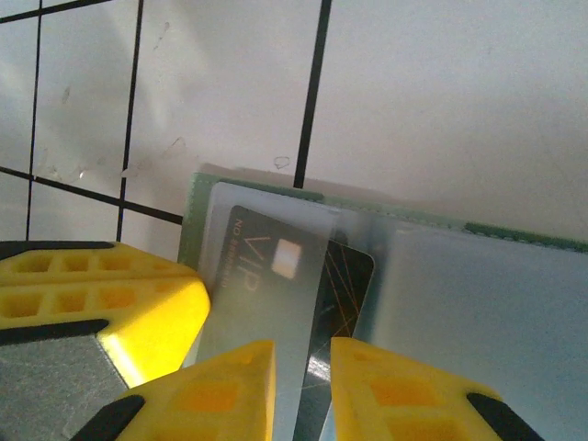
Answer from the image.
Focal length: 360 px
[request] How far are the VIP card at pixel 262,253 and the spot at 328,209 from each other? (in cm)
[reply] 2.7
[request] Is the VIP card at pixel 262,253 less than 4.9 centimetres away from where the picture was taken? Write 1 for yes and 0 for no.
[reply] 0
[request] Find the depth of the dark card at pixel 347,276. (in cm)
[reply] 10.3
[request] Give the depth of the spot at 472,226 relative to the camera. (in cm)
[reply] 9.5
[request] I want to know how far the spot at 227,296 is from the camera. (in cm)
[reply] 12.8
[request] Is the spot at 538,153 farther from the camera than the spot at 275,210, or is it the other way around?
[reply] spot at 275,210
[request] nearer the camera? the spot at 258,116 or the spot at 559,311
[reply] spot at 559,311
